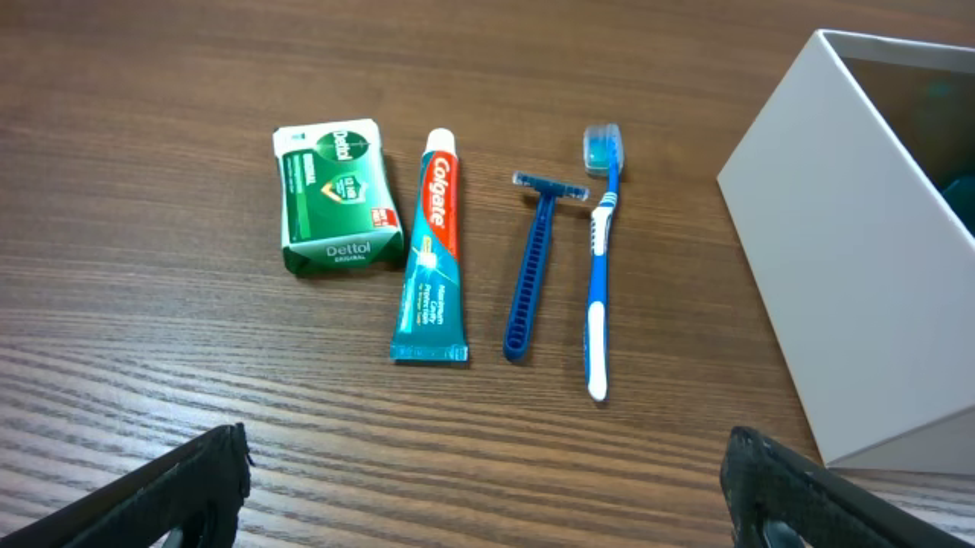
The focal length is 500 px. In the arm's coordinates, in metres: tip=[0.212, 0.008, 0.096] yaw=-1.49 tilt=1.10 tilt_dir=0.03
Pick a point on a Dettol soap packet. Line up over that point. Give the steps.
Dettol soap packet: pixel (332, 218)
Where the gripper would land: (451, 540)
Error right in the image ~ -0.065 m
Error up in the image ~ 0.131 m
Image right, in the arm's axes = (cos(yaw), sin(yaw)) = (cos(-1.49), sin(-1.49)) = (0.081, -0.997)
Image up, in the arm's axes = (-sin(yaw), cos(yaw)) = (0.997, 0.081)
Move = error right * image right + error up * image up = -0.065 * (0.081, -0.997) + 0.131 * (0.997, 0.081) = (0.125, 0.075) m
Target = tip + move = (0.212, 0.008) + (0.125, 0.075) = (0.337, 0.083) m
Length of the move = sqrt(0.125**2 + 0.075**2) = 0.146 m
Lined up to begin with (within 0.02 m)? 0.146 >= 0.02, so no
